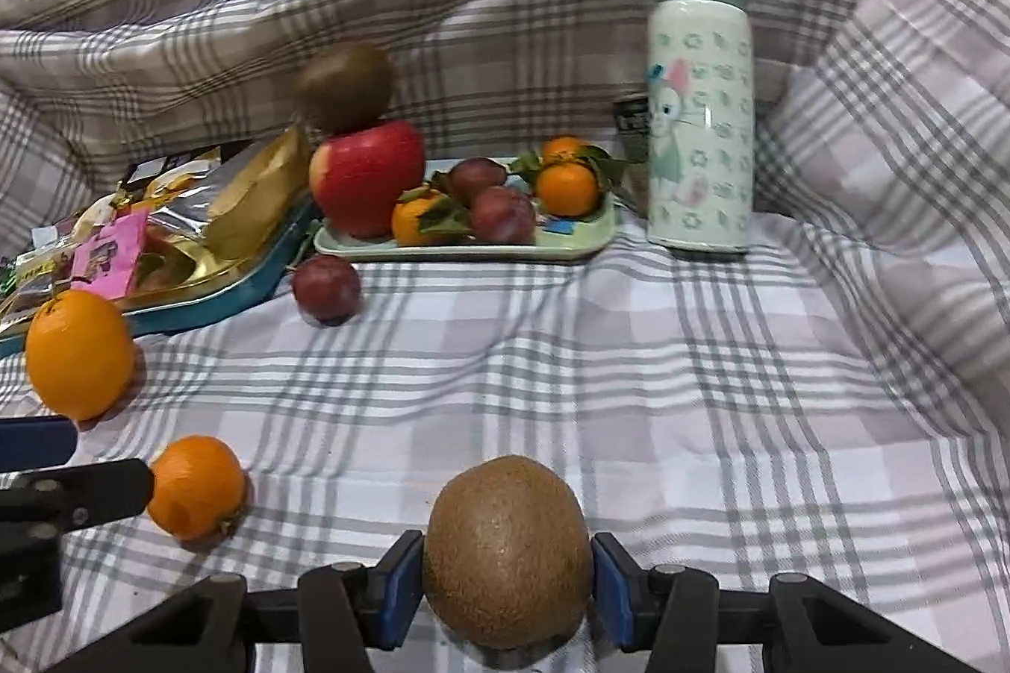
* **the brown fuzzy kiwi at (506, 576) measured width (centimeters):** 4
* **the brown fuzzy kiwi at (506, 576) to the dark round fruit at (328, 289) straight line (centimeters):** 20
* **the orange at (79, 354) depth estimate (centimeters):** 22
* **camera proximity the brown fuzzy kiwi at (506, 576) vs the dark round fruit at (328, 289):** brown fuzzy kiwi
